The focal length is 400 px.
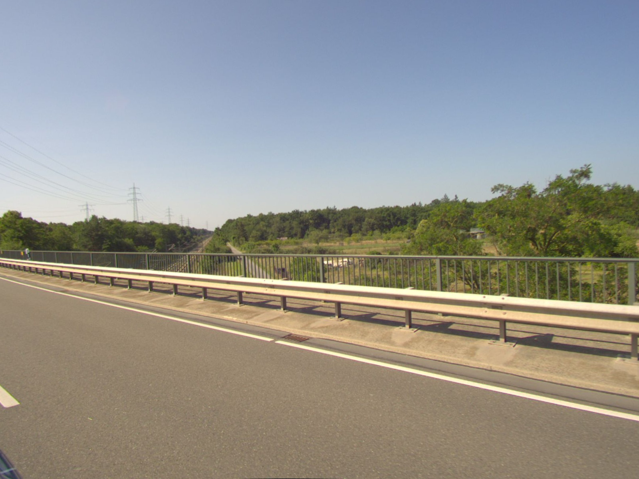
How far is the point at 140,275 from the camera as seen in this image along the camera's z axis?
1082 cm

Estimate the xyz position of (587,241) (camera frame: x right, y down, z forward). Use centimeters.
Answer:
(756, 5, 1189)

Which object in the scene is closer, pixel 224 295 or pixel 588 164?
pixel 224 295

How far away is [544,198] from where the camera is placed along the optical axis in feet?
38.4

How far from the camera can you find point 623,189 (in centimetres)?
1136

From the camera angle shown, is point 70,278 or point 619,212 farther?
point 70,278

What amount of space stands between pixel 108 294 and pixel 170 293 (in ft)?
6.99

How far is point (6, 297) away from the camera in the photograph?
11366mm

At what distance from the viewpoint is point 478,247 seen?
50.0 feet

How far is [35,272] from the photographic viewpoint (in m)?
19.8

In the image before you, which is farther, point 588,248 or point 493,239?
point 493,239

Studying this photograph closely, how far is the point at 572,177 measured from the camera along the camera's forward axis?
12.7 m

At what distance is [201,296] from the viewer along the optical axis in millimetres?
10023

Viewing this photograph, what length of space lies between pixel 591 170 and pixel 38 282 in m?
20.0

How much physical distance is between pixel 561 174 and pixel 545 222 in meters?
2.49

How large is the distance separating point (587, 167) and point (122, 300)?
13957mm

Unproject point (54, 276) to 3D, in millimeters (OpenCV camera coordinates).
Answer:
(-12249, 1654, 17581)

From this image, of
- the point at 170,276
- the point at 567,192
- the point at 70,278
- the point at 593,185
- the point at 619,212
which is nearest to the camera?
the point at 170,276

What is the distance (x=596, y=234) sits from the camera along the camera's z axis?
11.9 metres

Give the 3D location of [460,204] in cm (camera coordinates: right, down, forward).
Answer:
(523, -127, 1533)

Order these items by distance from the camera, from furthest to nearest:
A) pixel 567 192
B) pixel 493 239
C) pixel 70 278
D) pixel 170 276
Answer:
1. pixel 70 278
2. pixel 493 239
3. pixel 567 192
4. pixel 170 276

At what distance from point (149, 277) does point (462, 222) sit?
12.2 metres

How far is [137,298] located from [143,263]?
324 centimetres
